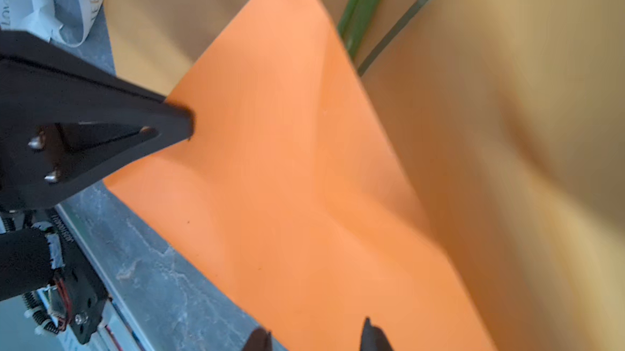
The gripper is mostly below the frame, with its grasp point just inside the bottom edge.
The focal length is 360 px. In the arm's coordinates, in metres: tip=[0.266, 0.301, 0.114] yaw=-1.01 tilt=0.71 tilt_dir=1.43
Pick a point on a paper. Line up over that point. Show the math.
Paper: pixel (283, 202)
Where the gripper would land: (421, 246)
Error right in the image ≈ -0.060 m
Error up in the image ≈ 0.020 m
Image right, in the arm's axes = (cos(yaw), sin(yaw)) = (cos(-1.01), sin(-1.01)) = (0.532, -0.847)
Image up, in the arm's axes = (-sin(yaw), cos(yaw)) = (0.847, 0.532)
Move = error right × image right + error up × image up = -0.060 × (0.532, -0.847) + 0.020 × (0.847, 0.532) = (-0.015, 0.061) m
Target = tip + move = (0.266, 0.301) + (-0.015, 0.061) = (0.251, 0.362) m
Distance to move = √((-0.015)² + 0.061²) = 0.063 m
Lined up before the move (within 0.02 m)? 0.063 ≥ 0.02, so no
